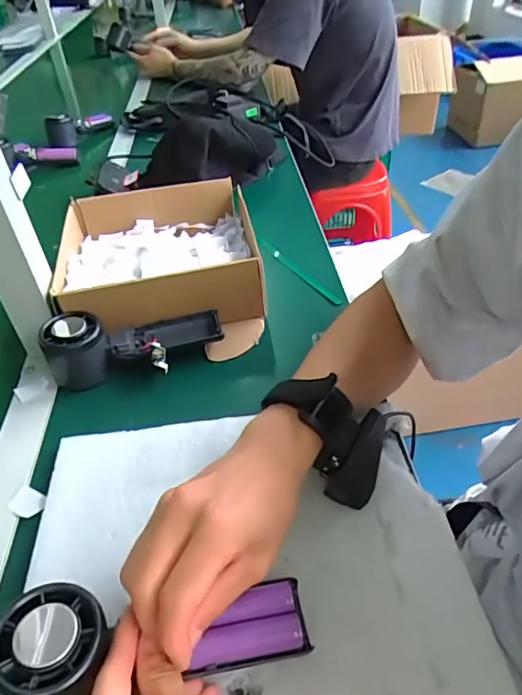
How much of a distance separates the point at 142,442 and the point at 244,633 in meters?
0.173

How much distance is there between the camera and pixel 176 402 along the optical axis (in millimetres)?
464

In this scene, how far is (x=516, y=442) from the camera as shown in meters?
0.385

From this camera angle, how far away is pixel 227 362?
1.592ft

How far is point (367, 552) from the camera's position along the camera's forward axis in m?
0.329

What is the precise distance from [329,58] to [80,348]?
1.110 metres

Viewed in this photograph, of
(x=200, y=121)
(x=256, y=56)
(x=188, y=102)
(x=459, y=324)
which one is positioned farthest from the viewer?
(x=256, y=56)

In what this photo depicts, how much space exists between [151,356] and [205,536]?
0.813 feet

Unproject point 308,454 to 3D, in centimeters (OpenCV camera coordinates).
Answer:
(3.0, 6.8, 31.8)

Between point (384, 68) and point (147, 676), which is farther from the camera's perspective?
point (384, 68)

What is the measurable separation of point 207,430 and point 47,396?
0.555 feet

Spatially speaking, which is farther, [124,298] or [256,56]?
[256,56]

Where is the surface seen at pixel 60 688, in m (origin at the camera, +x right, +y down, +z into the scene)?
(-0.094, 0.160, 0.234)

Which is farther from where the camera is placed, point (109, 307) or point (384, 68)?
point (384, 68)

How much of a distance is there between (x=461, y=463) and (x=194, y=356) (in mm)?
986

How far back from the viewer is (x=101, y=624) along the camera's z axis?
0.855 feet

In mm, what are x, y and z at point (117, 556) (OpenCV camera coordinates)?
(-97, 140, 336)

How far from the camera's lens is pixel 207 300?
0.496 meters

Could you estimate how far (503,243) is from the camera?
31.0 cm

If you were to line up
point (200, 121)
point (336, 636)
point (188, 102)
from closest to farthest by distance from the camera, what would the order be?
point (336, 636) → point (200, 121) → point (188, 102)

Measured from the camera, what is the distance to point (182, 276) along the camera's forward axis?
0.474 meters

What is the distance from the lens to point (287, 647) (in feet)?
0.907

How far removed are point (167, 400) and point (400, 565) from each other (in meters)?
0.244
